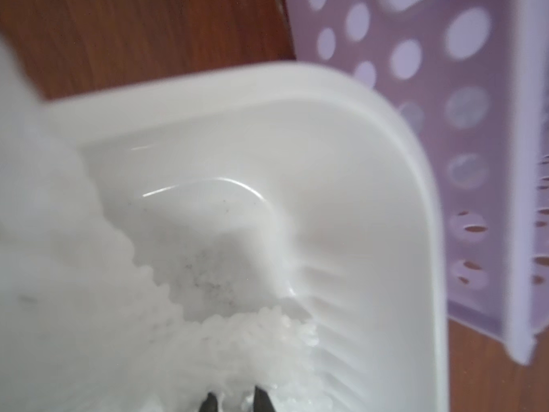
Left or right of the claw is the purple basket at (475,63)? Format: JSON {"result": "right"}
